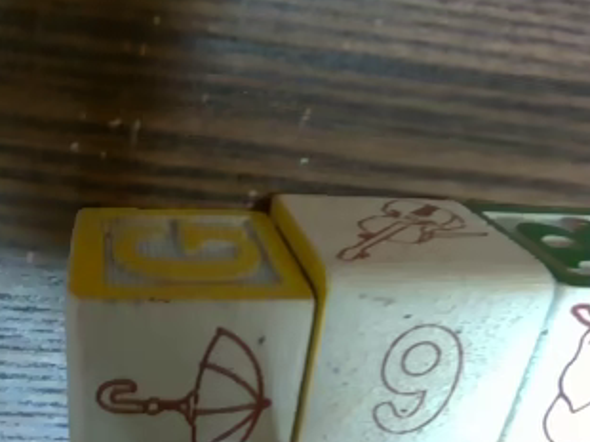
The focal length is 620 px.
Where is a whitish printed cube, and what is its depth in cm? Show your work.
Pixel: (189, 324)
Opposite edges: (67, 348), (305, 348)
Size in pixels = 305 - 67 = 238 px
Physical size ≈ 2.9 cm
Depth = focal length × physical size / size in pixels = 620 × 2.9 / 238 = 7.6 cm
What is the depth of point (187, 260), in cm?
8.1
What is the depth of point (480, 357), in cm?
8.1
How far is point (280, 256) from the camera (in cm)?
8.4
